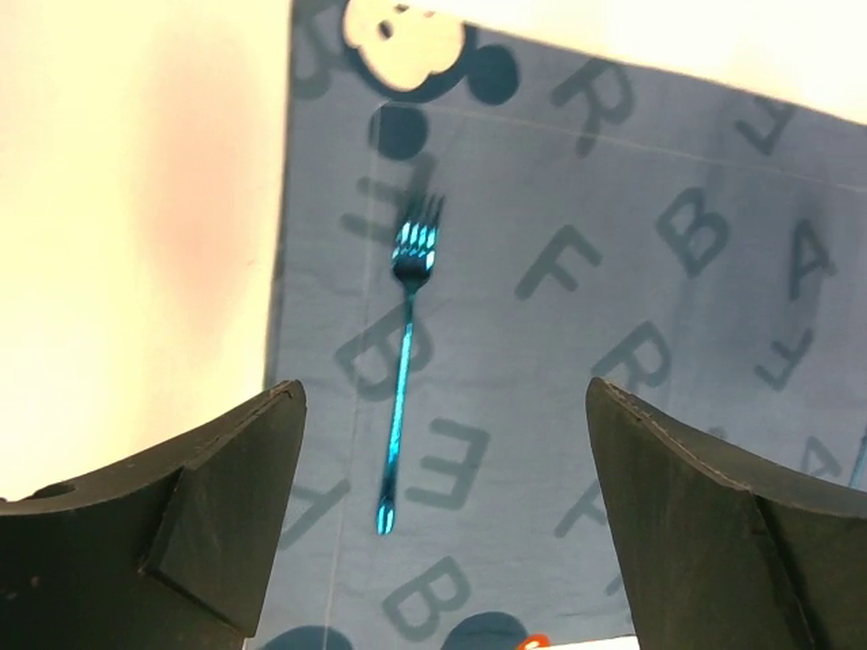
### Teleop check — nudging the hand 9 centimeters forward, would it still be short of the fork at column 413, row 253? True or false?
true

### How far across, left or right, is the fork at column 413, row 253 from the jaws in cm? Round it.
For the fork at column 413, row 253: 2 centimeters left.

